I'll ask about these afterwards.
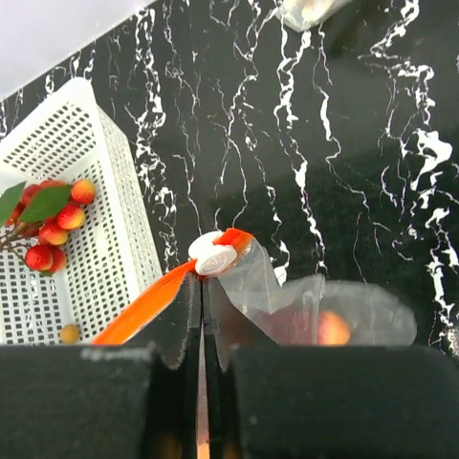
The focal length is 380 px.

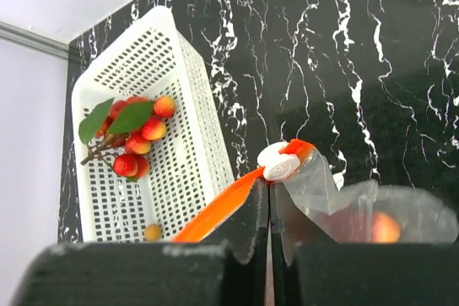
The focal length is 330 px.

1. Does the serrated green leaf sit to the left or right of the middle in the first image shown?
left
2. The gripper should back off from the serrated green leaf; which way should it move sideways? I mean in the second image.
right
